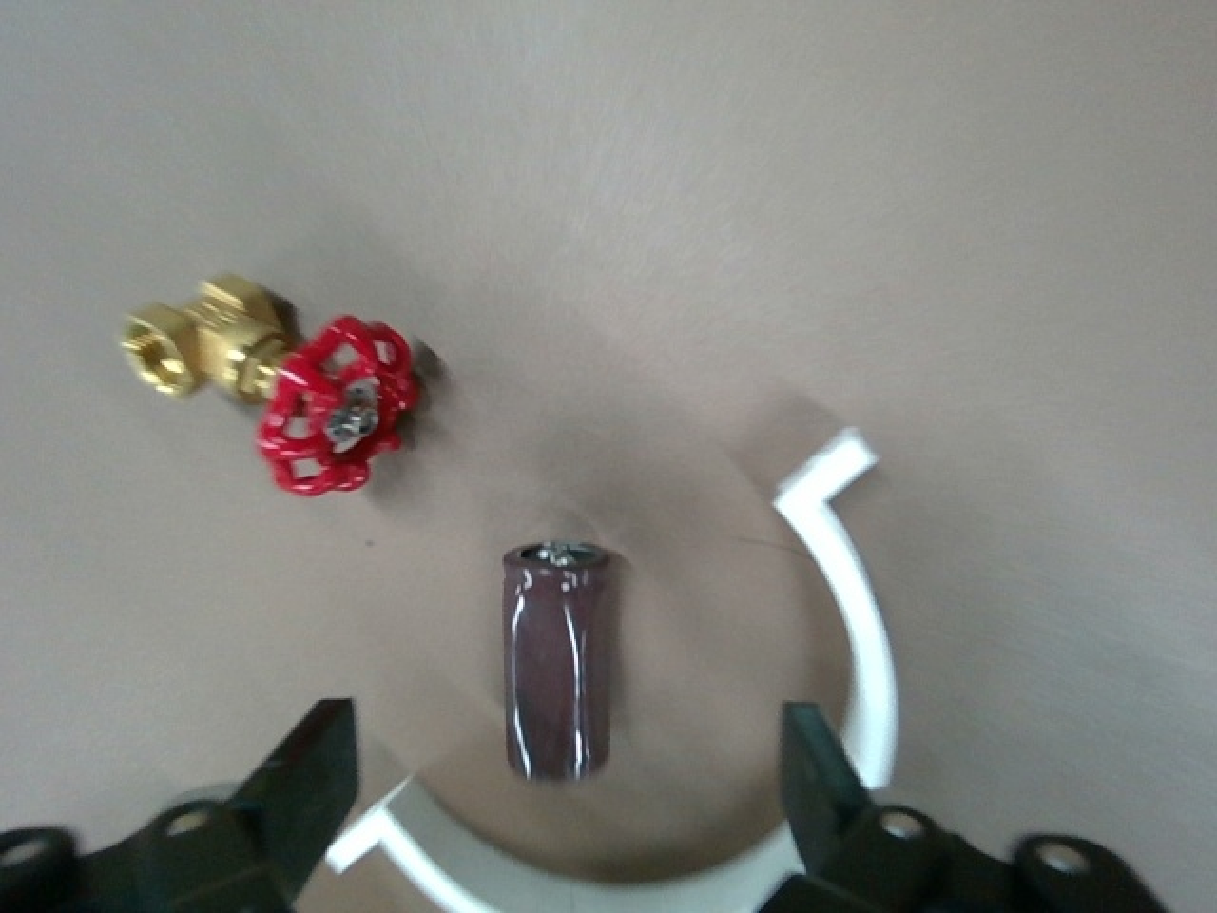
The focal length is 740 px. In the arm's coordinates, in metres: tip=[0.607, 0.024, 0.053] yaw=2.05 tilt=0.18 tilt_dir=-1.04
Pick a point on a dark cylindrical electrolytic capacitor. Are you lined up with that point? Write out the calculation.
Dark cylindrical electrolytic capacitor: at (556, 659)
Going straight down, the gripper lands at: (606, 671)
Gap right in the picture ≈ -0.012 m
Gap up in the picture ≈ 0.006 m
Picture right, in the arm's axes = (cos(yaw), sin(yaw)) = (cos(2.05), sin(2.05)) = (-0.461, 0.887)
Picture up, in the arm's axes = (-sin(yaw), cos(yaw)) = (-0.887, -0.461)
Move = gap right * picture right + gap up * picture up = -0.012 * (-0.461, 0.887) + 0.006 * (-0.887, -0.461) = (0.000, -0.013) m
Target = tip + move = (0.607, 0.024) + (0.000, -0.013) = (0.607, 0.011) m
Length of the move = sqrt(0.000^2 + (-0.013)^2) = 0.013 m
Lined up (within 0.02 m)? 0.013 < 0.02, so yes
